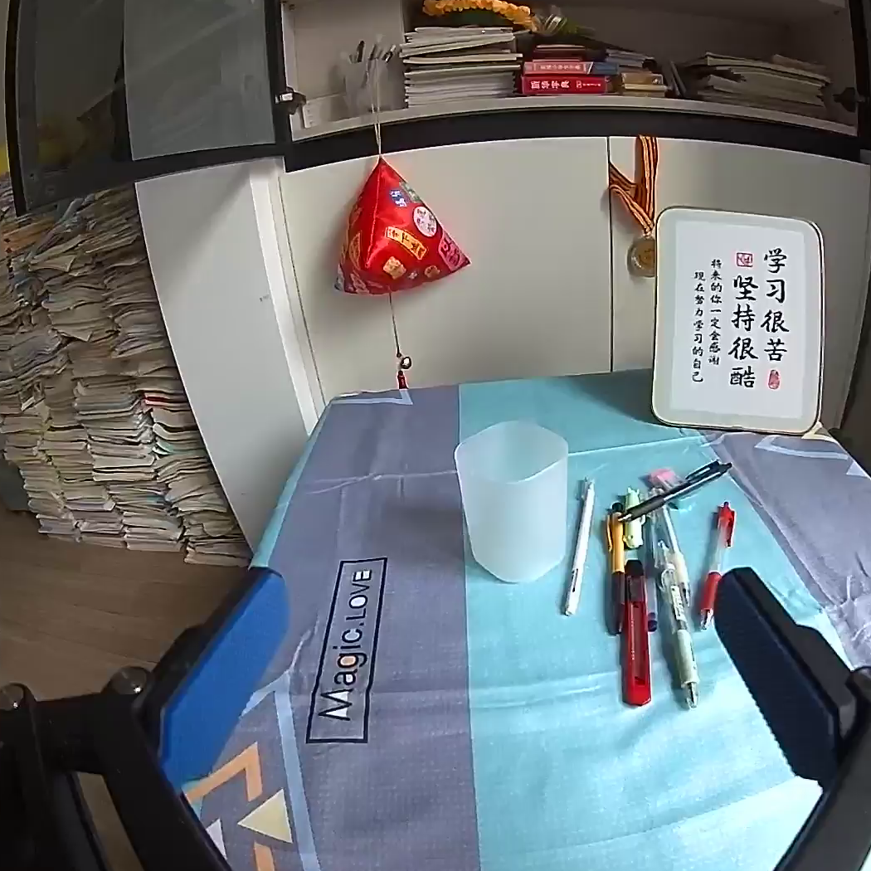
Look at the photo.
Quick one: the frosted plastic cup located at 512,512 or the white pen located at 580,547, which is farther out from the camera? white pen
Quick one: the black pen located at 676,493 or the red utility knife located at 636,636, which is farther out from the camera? black pen
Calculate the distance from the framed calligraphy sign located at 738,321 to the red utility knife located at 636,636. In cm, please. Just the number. 35.4
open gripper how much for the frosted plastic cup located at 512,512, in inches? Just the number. 2.9
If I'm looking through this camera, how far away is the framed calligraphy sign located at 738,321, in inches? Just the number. 19.6
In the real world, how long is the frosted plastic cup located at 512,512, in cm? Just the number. 11.9
